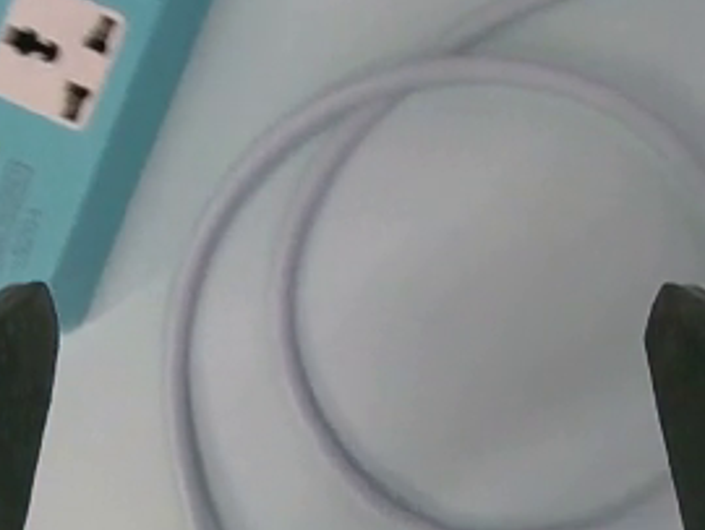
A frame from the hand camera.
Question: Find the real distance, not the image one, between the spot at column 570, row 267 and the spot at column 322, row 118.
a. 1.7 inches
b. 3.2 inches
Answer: b

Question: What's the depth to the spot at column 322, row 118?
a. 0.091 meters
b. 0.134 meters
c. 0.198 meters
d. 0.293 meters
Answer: d

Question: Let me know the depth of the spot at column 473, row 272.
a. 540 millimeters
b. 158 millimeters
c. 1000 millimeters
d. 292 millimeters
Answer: d

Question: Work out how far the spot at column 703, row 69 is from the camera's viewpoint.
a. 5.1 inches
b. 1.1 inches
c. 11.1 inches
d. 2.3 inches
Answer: c

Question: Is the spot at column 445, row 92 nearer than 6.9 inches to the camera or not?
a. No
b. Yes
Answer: a

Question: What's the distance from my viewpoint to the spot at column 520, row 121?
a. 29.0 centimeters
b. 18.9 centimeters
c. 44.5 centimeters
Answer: a

